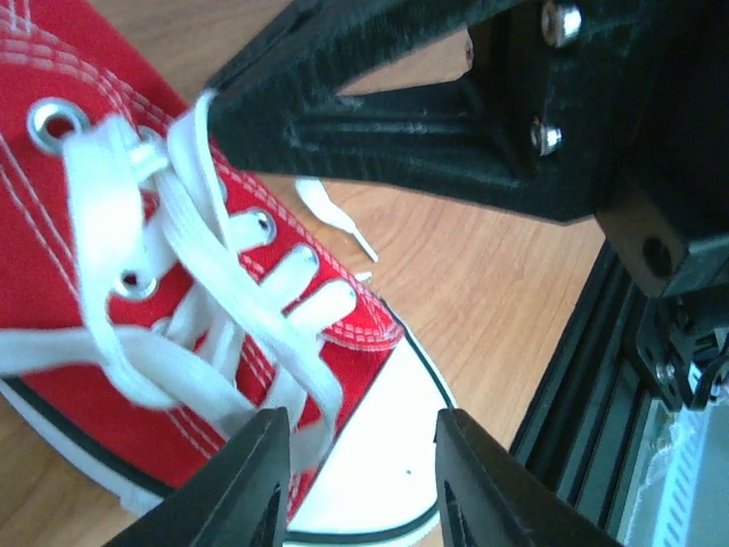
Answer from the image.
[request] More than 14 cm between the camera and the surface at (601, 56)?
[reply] No
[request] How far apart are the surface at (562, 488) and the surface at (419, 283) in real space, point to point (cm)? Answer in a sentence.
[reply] The straight-line distance between the surface at (562, 488) and the surface at (419, 283) is 13.7 cm.
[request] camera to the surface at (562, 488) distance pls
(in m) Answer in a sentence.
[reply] The range from the camera to the surface at (562, 488) is 0.235 m.
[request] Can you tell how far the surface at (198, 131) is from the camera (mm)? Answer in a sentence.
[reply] Seen from the camera, the surface at (198, 131) lies at a depth of 82 mm.
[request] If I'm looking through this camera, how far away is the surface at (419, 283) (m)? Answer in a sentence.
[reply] The surface at (419, 283) sits 0.213 m from the camera.
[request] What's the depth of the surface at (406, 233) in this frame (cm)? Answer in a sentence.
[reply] The surface at (406, 233) lies at roughly 21.5 cm from the camera.
